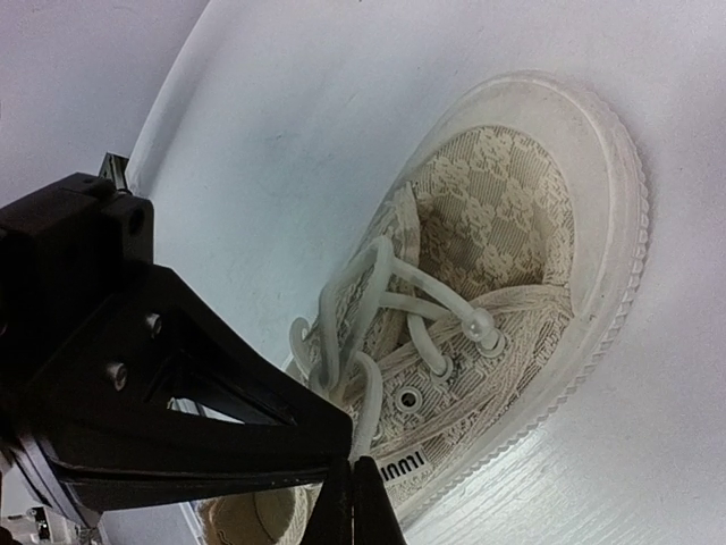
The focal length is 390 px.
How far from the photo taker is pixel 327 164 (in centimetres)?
23.3

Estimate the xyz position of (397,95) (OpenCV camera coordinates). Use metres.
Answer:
(0.024, -0.100, 0.204)

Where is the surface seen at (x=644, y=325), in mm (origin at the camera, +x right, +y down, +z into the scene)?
(108, 19, 117)

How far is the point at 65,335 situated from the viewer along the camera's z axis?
0.078 meters

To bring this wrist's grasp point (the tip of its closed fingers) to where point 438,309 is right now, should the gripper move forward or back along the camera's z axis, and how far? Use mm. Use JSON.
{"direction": "forward", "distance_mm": 25}

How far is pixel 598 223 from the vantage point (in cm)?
9.4

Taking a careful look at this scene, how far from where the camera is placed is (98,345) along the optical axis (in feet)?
0.261

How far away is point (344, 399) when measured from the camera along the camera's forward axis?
125 mm

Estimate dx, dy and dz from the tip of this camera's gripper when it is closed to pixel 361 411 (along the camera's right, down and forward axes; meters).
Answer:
(0.000, -0.007, 0.027)

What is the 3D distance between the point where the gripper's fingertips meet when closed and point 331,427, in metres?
0.015

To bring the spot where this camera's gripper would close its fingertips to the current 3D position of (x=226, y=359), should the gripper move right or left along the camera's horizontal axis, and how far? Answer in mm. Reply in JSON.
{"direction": "left", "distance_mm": 39}

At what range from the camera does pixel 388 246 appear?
13.3 cm

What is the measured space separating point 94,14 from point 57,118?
164mm

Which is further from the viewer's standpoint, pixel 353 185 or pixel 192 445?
pixel 353 185

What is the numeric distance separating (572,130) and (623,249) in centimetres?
3.8

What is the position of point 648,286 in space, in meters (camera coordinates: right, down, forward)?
(0.110, 0.005, 0.118)

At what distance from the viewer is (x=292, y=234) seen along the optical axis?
0.246 meters

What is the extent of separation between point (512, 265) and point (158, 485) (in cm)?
12.4

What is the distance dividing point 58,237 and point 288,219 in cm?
18.3

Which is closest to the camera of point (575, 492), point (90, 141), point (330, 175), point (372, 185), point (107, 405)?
point (107, 405)

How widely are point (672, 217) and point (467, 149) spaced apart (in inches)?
3.36

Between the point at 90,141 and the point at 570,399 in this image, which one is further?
the point at 90,141

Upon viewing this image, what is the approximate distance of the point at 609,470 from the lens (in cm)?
11.7

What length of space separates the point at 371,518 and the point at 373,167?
7.02 inches

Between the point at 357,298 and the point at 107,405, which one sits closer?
the point at 107,405

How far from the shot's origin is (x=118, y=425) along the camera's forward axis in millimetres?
69

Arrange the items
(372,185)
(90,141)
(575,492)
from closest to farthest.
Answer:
(575,492) < (372,185) < (90,141)
